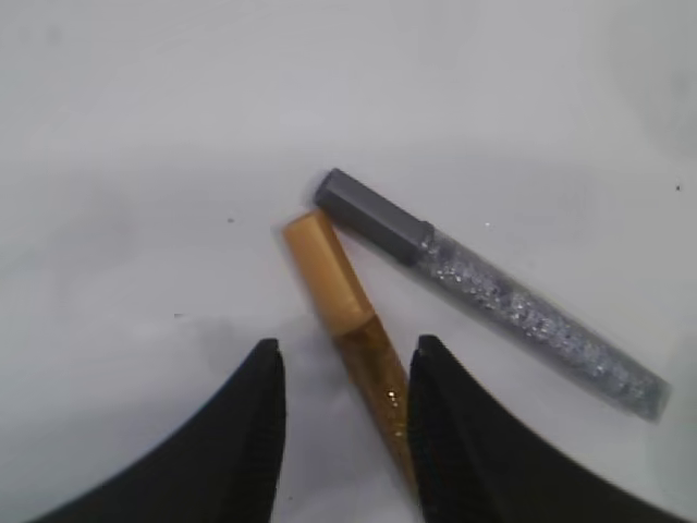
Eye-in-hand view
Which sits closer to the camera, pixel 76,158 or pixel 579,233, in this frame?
Pixel 76,158.
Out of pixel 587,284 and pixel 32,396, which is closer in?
Pixel 32,396.
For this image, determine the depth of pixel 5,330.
5.3 inches.
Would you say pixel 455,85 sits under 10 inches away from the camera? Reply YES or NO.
YES.
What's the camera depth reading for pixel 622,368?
6.5 inches.
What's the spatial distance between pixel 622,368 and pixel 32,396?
6.5 inches.
